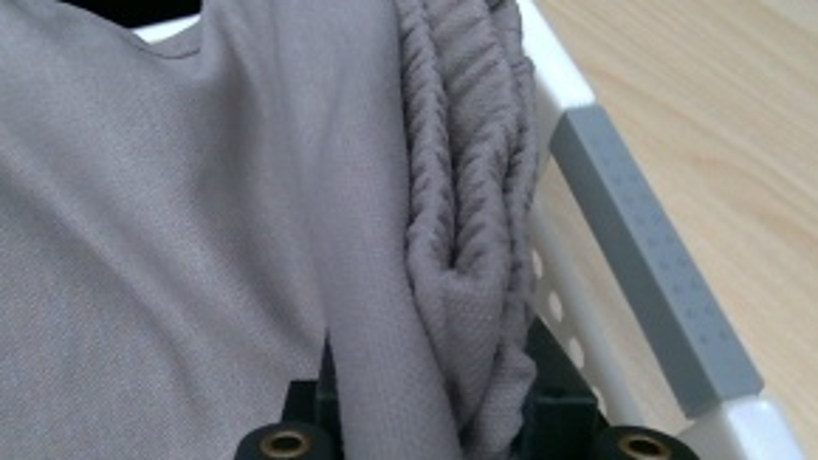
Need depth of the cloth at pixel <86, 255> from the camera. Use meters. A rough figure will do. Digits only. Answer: 0.18
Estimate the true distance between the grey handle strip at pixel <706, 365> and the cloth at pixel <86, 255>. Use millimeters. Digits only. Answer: 166
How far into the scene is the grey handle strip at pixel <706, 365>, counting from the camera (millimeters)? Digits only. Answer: 119
